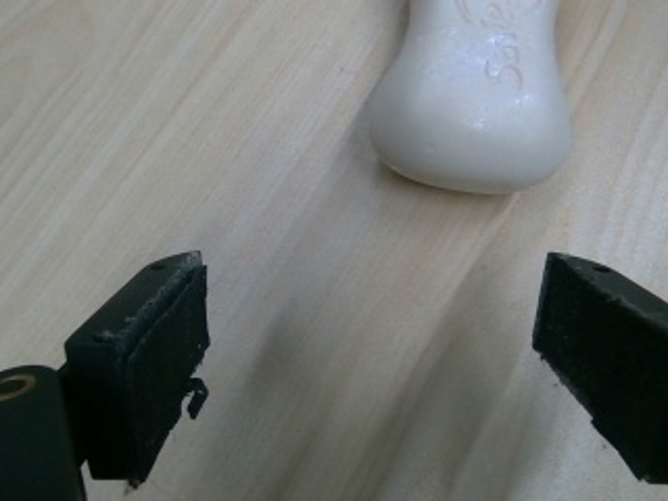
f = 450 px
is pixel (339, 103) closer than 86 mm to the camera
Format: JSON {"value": false}
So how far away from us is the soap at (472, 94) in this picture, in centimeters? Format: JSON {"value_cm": 10.9}
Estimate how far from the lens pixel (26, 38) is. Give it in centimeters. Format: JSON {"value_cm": 16.1}
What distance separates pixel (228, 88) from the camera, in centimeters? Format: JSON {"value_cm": 15.0}
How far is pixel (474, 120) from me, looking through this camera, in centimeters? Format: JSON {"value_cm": 10.8}
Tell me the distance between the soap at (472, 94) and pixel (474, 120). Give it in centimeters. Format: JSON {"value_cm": 0.6}
